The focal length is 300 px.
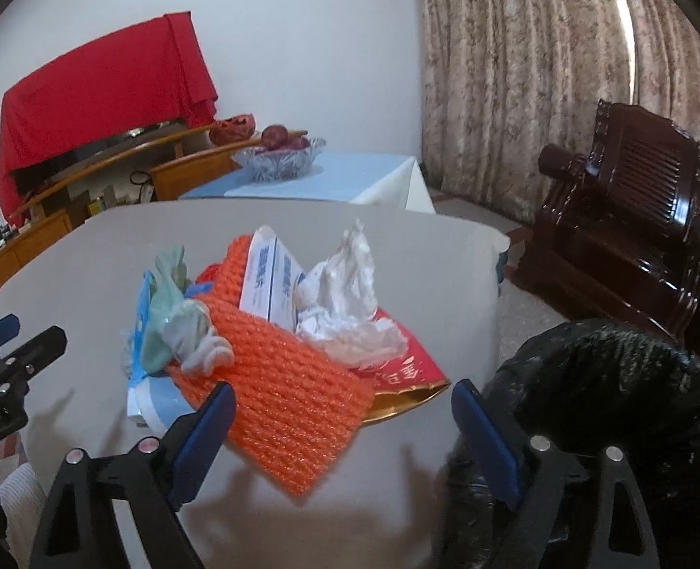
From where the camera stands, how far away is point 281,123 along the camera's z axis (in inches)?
67.39

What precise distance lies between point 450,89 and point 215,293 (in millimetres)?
2377

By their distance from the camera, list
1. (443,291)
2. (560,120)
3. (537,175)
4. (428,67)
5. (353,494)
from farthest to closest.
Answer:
(428,67), (537,175), (560,120), (443,291), (353,494)

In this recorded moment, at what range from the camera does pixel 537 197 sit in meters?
1.629

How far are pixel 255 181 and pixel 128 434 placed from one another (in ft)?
2.370

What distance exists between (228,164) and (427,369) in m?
1.411

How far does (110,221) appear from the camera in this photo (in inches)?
27.05

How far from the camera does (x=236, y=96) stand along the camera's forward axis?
1455 millimetres

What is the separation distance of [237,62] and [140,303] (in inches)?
72.05

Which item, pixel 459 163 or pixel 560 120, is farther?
pixel 459 163

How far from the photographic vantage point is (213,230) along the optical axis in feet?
1.599

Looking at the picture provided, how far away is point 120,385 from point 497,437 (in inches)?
11.66

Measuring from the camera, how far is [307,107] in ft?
5.758

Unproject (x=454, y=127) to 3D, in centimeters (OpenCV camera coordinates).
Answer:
(81.0, -123.2, 197.6)

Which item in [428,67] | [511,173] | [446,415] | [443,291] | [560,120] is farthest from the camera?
[428,67]

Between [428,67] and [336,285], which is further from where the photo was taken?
[428,67]

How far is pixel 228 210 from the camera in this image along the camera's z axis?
1.879 feet

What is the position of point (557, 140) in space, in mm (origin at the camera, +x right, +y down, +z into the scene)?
(1272, -903, 1331)

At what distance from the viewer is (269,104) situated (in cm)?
160.2

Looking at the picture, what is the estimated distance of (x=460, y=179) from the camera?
7.028 feet

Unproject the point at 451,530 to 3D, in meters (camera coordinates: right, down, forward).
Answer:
(0.053, 0.125, 0.106)

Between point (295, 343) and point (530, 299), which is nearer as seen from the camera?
point (295, 343)

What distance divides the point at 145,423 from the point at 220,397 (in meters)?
0.151
